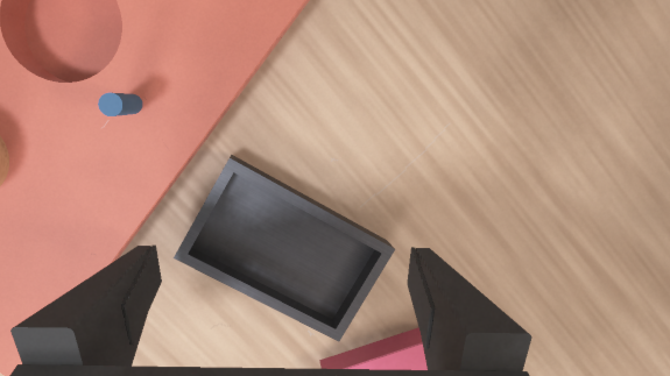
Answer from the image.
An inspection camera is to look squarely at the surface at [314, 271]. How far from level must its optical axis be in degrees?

90°.

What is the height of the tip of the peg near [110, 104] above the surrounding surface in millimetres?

27 mm.

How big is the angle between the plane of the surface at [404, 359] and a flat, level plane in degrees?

0°.

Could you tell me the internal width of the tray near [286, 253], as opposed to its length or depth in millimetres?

39 mm.

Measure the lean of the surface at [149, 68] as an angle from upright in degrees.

90°.

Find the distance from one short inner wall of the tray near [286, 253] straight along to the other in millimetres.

71 mm.

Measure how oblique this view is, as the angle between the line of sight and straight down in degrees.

14°.

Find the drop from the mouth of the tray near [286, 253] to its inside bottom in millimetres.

10 mm.

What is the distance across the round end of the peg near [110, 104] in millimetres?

7 mm.

